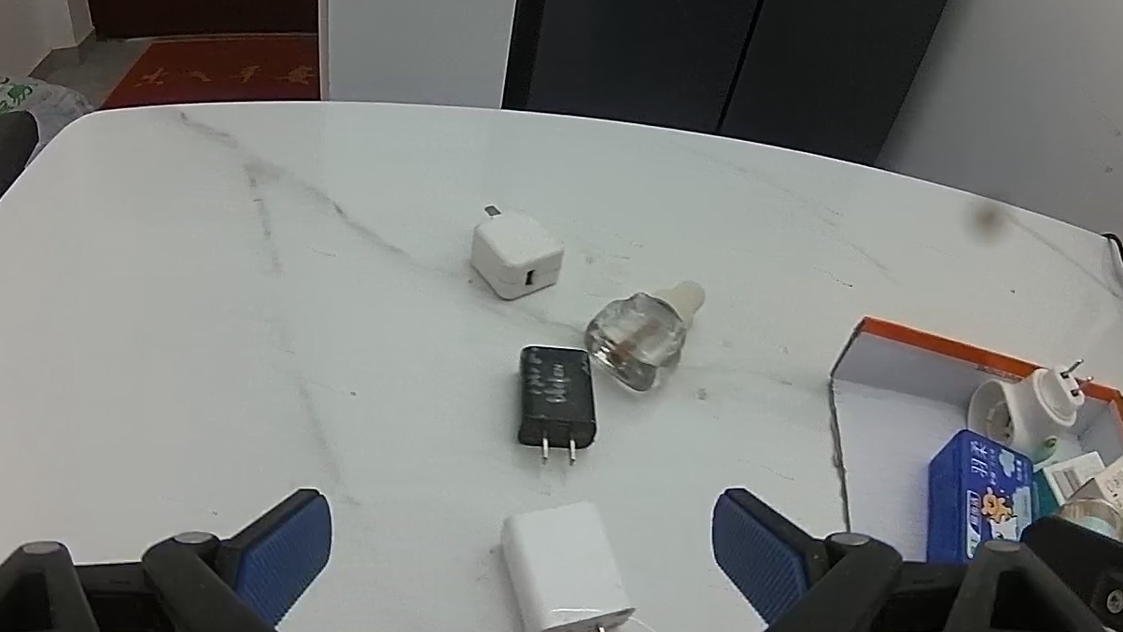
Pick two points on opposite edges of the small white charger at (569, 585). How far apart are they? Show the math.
True span ≈ 4.1 cm
Edge pixels: (517, 600), (618, 572)
Span in the image = √((618 - 517)² + (600 - 572)²) = 105 px
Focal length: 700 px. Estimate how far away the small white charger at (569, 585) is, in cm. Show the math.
Depth = focal length · true span / span in the image = 700 · 4.1 / 105 = 27.3 cm
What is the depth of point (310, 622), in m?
0.25
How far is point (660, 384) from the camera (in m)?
0.36
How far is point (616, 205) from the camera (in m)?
0.46
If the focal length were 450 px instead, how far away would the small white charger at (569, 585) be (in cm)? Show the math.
Depth = focal length · true span / span in the image = 450 · 4.1 / 105 = 17.6 cm
